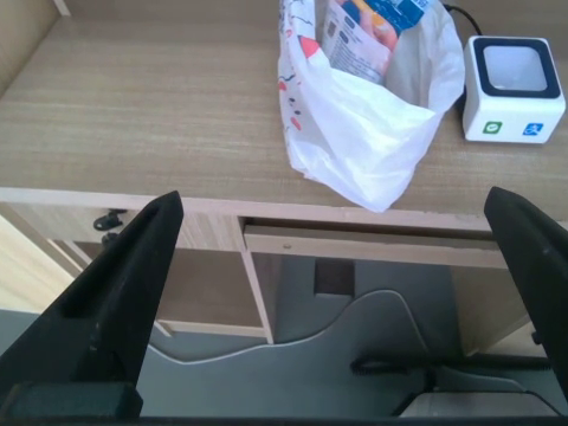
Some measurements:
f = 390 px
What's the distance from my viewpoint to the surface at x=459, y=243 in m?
roughly 0.486m
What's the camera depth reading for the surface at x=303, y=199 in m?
roughly 0.410m
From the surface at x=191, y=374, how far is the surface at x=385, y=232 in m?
roughly 0.717m
